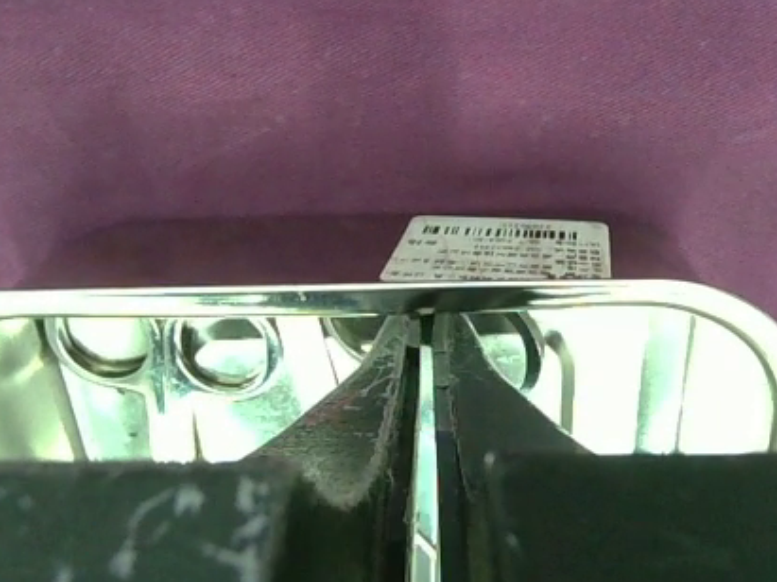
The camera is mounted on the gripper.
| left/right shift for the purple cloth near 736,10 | Right by 0.06 meters. |
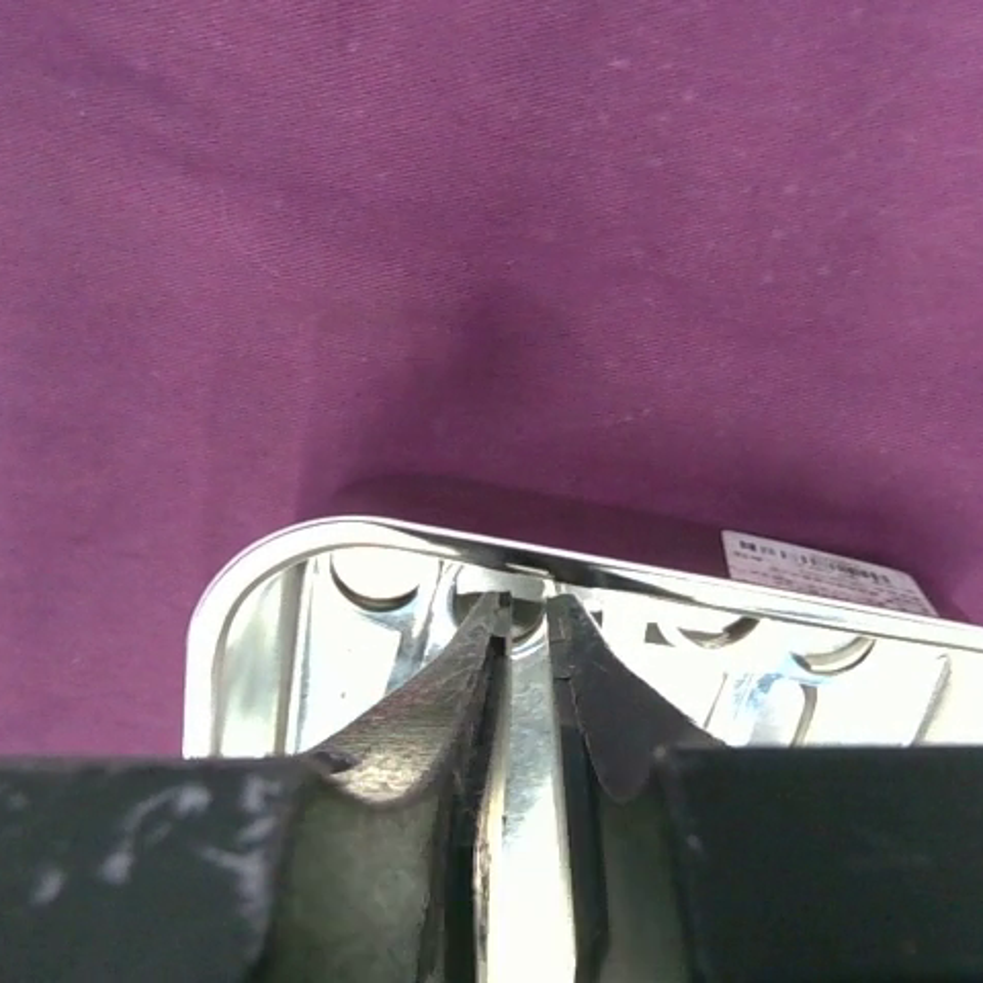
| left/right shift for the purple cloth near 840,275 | Right by 0.06 meters. |
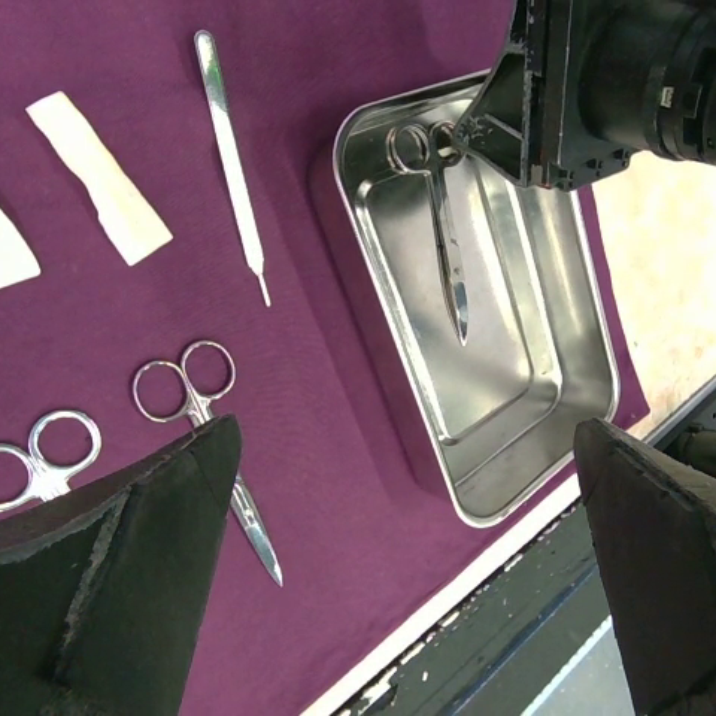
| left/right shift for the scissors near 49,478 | Left by 0.15 meters. |
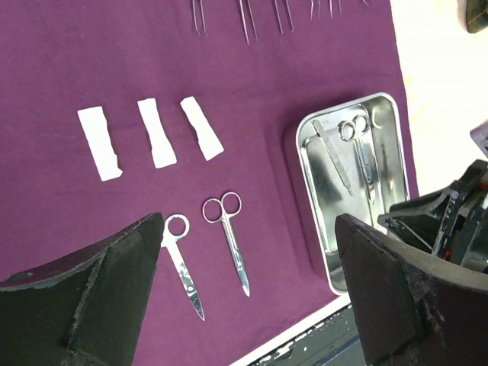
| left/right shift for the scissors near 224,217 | Left by 0.03 meters. |
